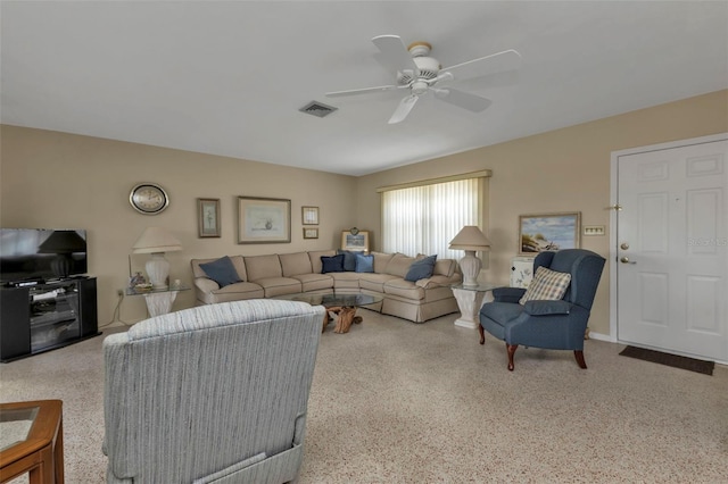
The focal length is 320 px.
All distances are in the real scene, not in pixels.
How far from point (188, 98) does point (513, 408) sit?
3.59m

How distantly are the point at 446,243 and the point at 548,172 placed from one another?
1771 mm

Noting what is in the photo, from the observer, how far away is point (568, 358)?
3.04m

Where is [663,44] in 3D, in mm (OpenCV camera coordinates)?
(1981, -1304, 2129)

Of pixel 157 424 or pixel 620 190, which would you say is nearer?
pixel 157 424

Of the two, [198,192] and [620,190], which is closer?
[620,190]

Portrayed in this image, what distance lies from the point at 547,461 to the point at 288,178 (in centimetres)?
518

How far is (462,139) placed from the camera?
13.7ft

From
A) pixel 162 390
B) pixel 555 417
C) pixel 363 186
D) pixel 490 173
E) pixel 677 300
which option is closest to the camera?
pixel 162 390

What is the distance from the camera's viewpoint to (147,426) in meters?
1.04

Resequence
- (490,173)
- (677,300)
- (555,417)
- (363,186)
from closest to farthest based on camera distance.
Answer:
1. (555,417)
2. (677,300)
3. (490,173)
4. (363,186)

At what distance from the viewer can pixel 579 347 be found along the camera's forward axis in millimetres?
2770

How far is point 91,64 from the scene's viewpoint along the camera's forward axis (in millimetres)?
2285

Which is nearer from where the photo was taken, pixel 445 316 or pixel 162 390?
pixel 162 390

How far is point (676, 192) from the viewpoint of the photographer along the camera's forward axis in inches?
121

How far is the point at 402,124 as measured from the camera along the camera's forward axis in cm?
362

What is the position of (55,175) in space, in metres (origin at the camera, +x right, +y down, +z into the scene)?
(-3.56, -0.77, 3.71)

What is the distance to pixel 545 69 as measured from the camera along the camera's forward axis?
243cm

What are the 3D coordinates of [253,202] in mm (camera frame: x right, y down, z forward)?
(-1820, -644, 5285)

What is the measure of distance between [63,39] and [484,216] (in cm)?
447

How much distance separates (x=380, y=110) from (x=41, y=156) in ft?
12.6

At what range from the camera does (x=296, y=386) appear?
4.40 feet

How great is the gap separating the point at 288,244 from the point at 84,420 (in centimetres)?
390
